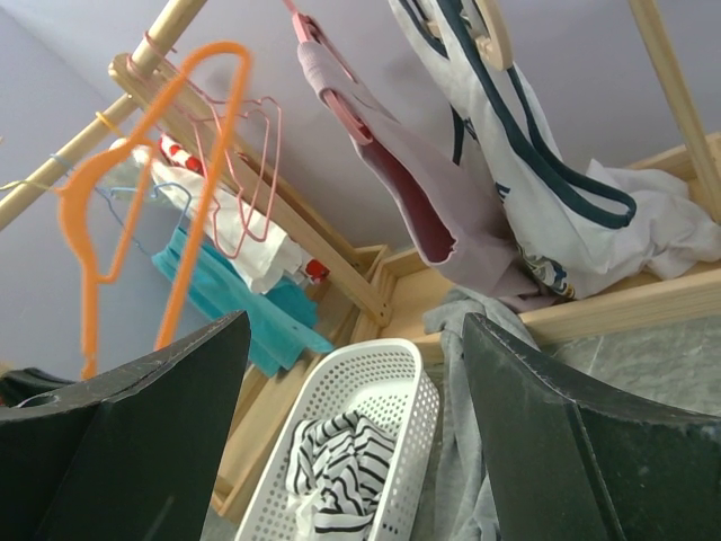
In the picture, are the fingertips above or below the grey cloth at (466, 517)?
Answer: Above
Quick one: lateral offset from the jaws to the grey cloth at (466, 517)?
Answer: Right: 10.8 cm
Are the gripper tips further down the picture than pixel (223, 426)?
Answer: No
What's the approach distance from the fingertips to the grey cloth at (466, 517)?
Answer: Approx. 1.5 cm
